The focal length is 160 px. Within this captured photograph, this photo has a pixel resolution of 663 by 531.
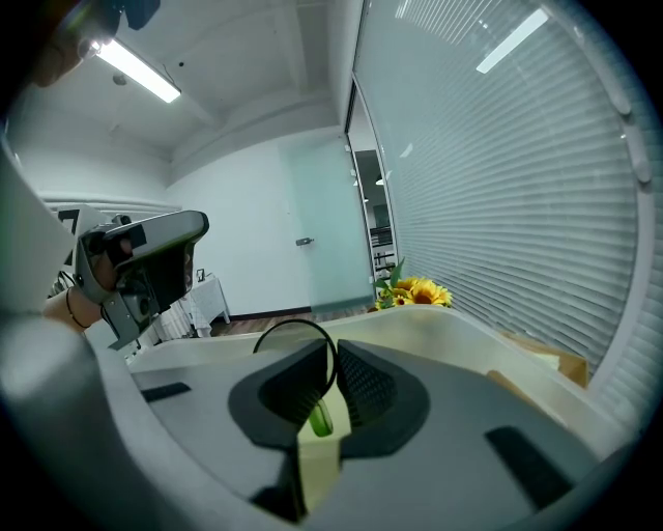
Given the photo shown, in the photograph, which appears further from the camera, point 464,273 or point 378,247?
point 378,247

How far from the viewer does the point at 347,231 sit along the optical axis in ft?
5.816

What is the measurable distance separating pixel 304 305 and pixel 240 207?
4.857 feet

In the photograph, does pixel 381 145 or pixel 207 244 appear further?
pixel 207 244

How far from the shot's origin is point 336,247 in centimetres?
181.1

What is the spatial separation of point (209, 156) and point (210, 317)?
2202mm

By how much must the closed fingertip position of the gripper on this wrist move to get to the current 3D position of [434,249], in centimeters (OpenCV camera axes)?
(43.6, -10.9, 49.2)

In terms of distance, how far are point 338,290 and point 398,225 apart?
121.5 cm

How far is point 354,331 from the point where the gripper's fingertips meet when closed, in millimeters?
46

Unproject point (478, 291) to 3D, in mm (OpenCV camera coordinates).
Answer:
(458, 94, 388)

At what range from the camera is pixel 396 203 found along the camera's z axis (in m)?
0.866

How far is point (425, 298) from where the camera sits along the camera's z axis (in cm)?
29.8

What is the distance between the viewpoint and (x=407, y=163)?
2.040 feet

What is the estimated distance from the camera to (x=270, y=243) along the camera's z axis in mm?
1812

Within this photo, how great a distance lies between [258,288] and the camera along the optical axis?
1936 millimetres

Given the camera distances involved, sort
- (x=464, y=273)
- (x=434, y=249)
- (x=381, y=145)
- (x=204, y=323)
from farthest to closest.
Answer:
(x=204, y=323) → (x=381, y=145) → (x=434, y=249) → (x=464, y=273)

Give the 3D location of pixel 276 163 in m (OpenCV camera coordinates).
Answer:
(-0.690, -1.178, 1.610)

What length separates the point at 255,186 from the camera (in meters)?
1.666

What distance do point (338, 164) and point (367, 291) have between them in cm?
156.5

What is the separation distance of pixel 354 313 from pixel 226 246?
188.3 cm

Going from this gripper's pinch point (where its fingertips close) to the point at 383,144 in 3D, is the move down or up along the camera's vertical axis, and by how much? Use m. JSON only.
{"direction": "up", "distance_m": 0.758}

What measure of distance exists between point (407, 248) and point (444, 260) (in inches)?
12.49

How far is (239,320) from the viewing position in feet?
6.654

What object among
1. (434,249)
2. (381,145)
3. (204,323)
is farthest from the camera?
(204,323)

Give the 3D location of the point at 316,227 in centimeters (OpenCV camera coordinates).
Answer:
(-20.4, -40.2, 176.6)

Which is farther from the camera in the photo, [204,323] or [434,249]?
[204,323]

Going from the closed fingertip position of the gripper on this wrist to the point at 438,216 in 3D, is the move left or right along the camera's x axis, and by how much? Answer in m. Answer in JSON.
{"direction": "right", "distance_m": 0.411}
